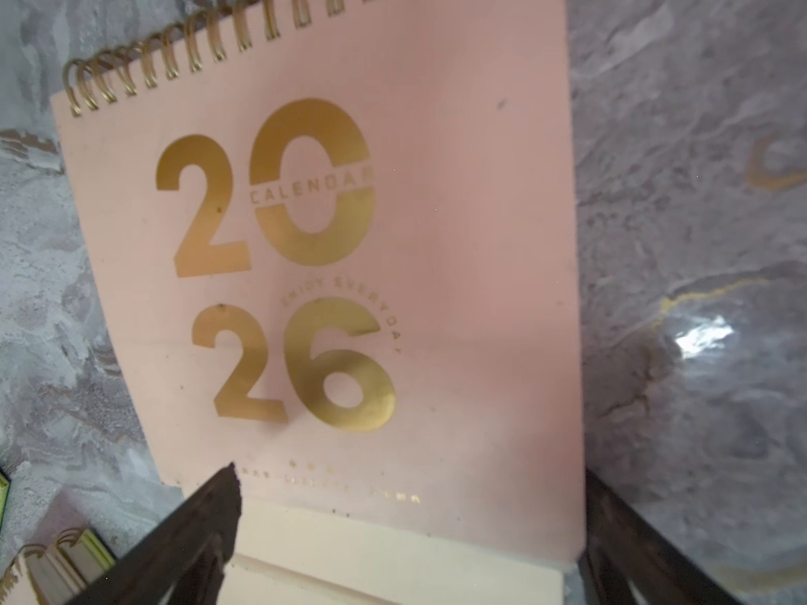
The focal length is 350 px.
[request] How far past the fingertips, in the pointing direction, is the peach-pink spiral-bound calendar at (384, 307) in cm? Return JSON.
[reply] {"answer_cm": 2.7}
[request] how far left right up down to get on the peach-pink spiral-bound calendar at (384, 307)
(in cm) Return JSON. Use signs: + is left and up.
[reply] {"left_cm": 0.4, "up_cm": 3.7}
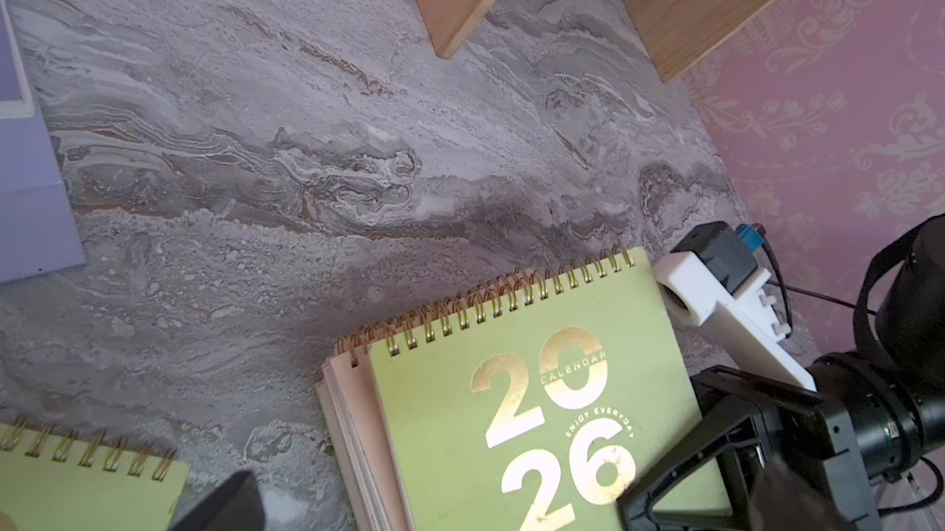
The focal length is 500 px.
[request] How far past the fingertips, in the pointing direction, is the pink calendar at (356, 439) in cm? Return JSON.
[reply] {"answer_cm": 10.1}
